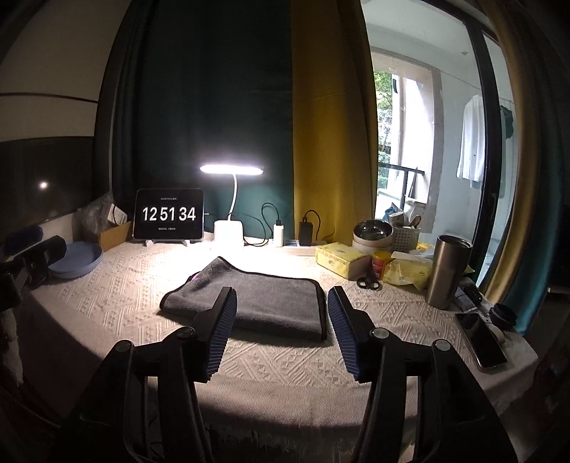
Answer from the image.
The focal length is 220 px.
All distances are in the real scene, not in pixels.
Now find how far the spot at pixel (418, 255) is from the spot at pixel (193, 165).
756mm

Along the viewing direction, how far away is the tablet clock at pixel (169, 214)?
661mm

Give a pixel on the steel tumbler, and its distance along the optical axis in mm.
(447, 271), 352mm

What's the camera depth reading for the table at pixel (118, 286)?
384mm

